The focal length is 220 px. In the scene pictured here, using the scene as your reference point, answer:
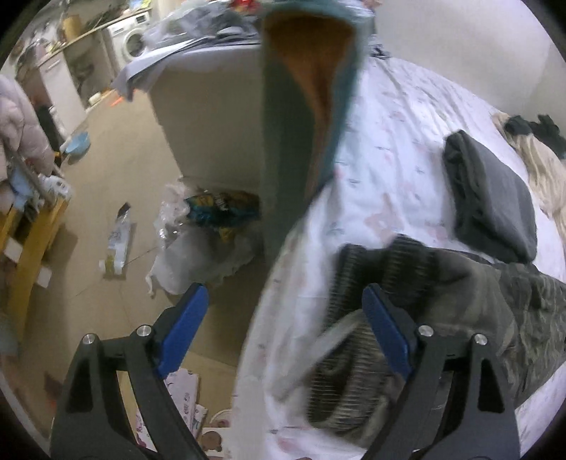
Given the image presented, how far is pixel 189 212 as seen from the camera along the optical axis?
60.6 centimetres

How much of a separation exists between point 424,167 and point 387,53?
833 millimetres

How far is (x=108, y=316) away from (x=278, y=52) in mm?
860

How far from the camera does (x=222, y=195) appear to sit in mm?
577

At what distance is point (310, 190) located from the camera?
230mm

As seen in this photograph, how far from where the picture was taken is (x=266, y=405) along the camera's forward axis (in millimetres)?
140

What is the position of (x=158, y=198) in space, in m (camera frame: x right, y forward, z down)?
(-0.513, 0.780, -0.117)

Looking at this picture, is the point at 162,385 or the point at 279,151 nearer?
the point at 162,385

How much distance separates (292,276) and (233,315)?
460 millimetres

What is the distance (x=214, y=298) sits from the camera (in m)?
0.603

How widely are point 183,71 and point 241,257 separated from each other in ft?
1.643

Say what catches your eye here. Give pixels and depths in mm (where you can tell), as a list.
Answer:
- yellow stool (32, 240)
- white patterned bed sheet (389, 148): 276 mm
- flat packet (118, 240): 638 mm
- folded dark grey garment (488, 198)

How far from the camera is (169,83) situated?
332 millimetres

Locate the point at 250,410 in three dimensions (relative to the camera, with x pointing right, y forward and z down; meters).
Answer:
(-0.033, 0.156, 0.181)

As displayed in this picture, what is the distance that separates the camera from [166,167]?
34.01 inches

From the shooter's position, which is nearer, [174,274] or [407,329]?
[407,329]

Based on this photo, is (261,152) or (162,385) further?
(261,152)

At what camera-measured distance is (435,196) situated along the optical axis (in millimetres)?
263
